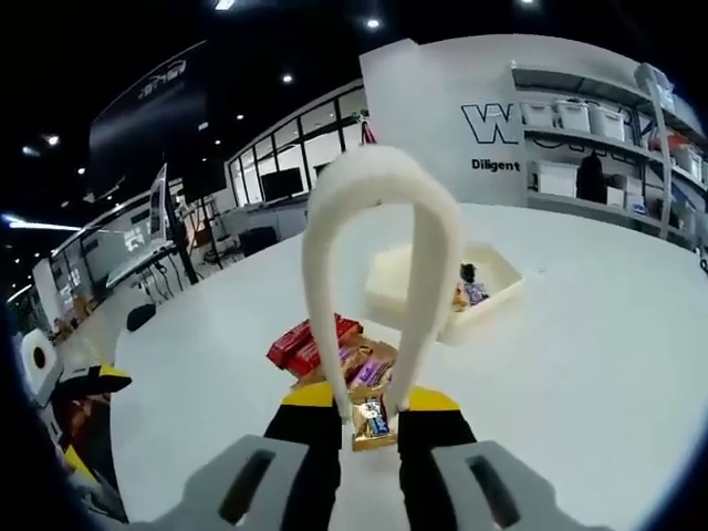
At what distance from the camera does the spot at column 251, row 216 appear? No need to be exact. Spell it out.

Two hundred fifty-nine centimetres.

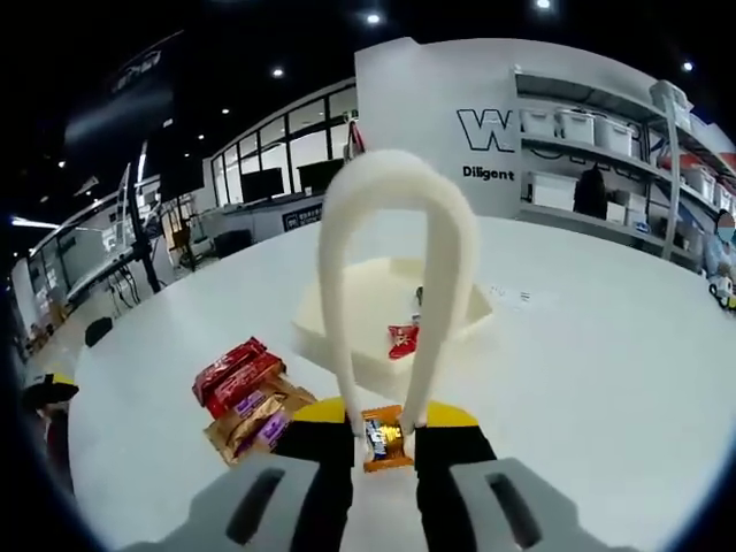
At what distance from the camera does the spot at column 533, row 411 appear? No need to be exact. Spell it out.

Fifteen centimetres.

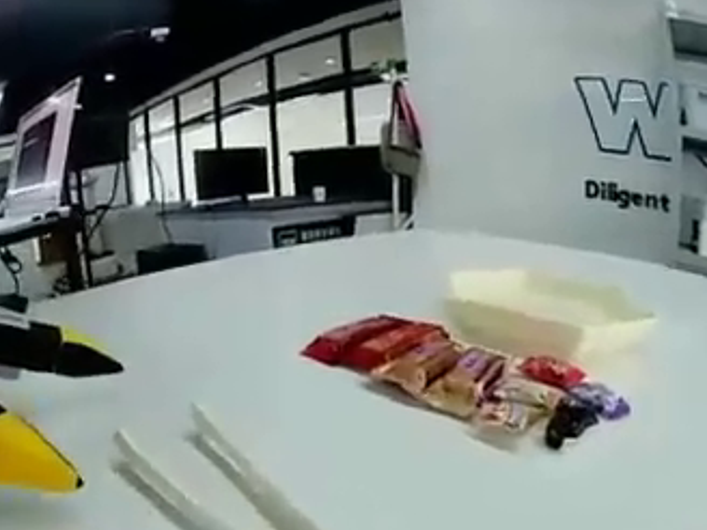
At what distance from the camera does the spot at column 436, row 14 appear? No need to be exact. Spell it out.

Three hundred thirteen centimetres.

